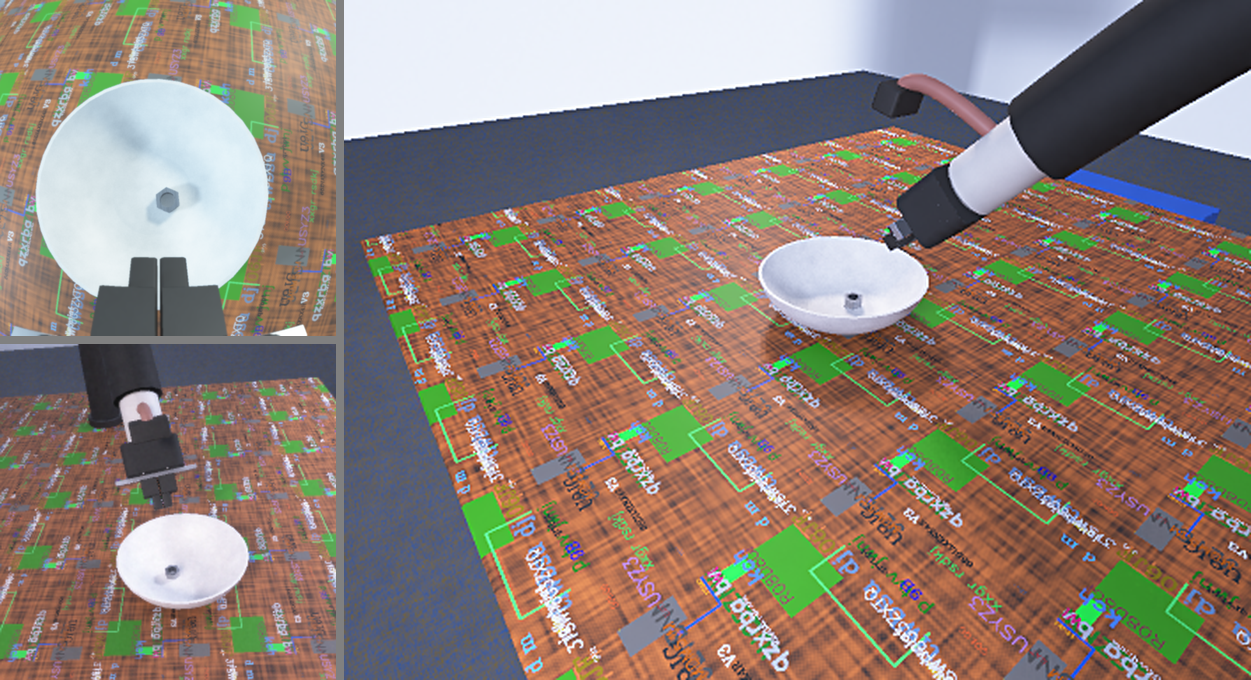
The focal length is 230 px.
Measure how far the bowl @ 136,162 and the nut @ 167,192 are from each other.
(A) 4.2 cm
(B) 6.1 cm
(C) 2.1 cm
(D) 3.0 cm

A

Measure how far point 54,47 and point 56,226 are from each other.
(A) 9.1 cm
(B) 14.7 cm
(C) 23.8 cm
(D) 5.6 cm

C

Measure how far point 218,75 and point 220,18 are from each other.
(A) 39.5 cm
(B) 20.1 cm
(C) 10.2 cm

C

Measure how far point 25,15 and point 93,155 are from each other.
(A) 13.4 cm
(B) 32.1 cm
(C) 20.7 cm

B

